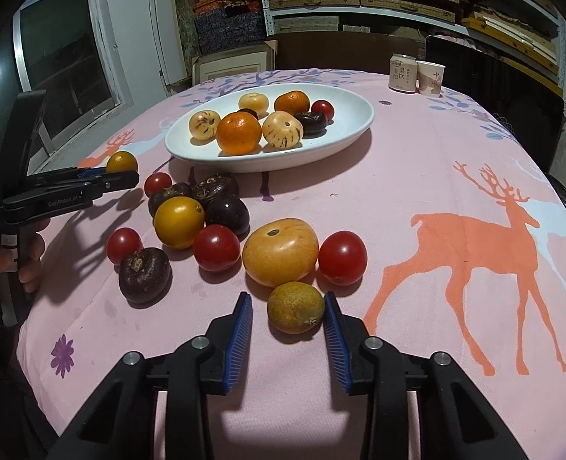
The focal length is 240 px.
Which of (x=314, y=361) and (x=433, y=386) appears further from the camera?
(x=314, y=361)

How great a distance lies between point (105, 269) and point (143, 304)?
67 millimetres

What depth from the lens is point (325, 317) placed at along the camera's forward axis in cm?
11.3

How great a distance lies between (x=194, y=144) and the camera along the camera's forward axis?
0.899ft

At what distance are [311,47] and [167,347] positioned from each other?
1.511 metres

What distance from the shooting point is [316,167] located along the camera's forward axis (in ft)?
0.725

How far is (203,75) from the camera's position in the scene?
1.357 m

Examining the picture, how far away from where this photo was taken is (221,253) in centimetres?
13.6

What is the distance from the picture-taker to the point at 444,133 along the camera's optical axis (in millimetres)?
266

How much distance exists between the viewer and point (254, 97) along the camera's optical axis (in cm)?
29.3

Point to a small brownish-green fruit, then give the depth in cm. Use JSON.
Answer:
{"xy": [295, 306], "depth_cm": 10.7}

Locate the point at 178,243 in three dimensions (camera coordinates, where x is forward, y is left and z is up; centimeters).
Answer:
(15.3, 7.3, -0.9)

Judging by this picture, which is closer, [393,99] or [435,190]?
[435,190]

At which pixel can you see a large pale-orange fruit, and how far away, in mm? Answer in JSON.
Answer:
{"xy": [281, 252], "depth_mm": 122}

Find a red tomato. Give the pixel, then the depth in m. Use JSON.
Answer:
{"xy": [342, 258], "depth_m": 0.121}

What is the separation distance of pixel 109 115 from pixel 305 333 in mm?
1583

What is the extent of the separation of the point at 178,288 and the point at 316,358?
99 millimetres

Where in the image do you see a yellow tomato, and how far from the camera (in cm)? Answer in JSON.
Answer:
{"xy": [179, 222], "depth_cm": 14.8}

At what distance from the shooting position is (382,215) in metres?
0.169

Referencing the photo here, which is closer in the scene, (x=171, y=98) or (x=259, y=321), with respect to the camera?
(x=259, y=321)

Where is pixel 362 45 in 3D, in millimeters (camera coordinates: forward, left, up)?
(964, -431, 1041)
